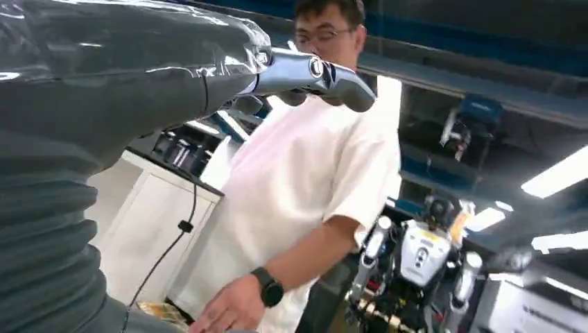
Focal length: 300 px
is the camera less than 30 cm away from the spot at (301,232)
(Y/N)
N
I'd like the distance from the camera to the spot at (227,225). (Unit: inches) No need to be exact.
Roughly 26 in
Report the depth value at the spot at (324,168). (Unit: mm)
Roughly 663 mm
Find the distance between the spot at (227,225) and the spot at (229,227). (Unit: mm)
Roughly 7 mm
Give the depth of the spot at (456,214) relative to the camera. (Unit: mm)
Roughly 1888 mm
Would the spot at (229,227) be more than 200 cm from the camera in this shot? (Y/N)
N
